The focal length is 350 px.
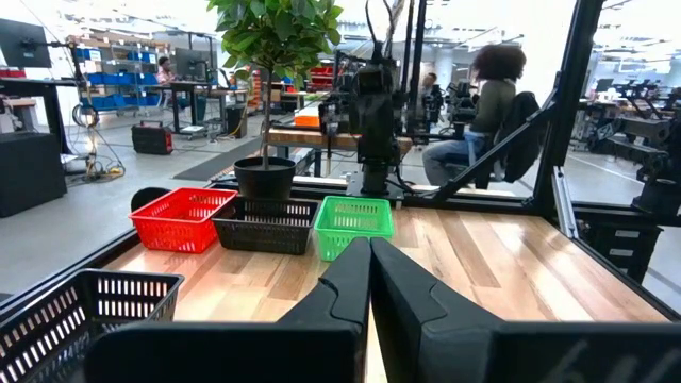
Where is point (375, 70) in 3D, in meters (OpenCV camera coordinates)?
(0.058, -0.223, 0.620)

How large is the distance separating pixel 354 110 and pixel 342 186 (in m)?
0.263

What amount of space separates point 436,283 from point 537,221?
0.785 m

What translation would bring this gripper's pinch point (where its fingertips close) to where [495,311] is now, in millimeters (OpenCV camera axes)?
(182, 128, 322)

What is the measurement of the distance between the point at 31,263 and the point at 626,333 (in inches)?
106.10

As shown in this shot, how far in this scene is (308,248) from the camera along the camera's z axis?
572 mm

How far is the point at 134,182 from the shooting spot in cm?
346.1

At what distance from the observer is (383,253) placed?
3.54 inches

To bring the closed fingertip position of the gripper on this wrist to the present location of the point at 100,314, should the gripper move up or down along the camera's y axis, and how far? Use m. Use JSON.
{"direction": "down", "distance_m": 0.105}

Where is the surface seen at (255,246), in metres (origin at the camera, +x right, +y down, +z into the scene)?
(-0.138, 0.082, 0.545)

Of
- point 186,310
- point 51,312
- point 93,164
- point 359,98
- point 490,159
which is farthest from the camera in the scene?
point 93,164

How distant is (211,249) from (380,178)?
1.313 feet

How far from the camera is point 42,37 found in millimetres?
3271

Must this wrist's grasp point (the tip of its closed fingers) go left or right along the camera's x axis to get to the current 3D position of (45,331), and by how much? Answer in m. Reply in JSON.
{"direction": "left", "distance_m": 0.274}

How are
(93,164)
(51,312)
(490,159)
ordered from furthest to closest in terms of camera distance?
(93,164) > (490,159) > (51,312)

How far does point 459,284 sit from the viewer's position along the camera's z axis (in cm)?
48.7

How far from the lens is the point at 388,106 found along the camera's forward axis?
2.023 ft

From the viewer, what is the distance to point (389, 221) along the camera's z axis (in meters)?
0.584

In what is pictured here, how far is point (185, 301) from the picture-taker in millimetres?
420

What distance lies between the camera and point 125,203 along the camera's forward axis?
9.591ft

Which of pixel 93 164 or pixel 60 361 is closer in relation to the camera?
pixel 60 361

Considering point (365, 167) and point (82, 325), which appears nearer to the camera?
point (82, 325)

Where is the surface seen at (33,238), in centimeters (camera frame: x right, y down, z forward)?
(-204.5, 29.4, 225.1)

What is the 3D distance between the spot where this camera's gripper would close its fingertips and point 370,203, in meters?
0.546

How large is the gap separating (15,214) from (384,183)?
3158 millimetres

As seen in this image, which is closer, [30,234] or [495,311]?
[495,311]

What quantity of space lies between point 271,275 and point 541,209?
617mm
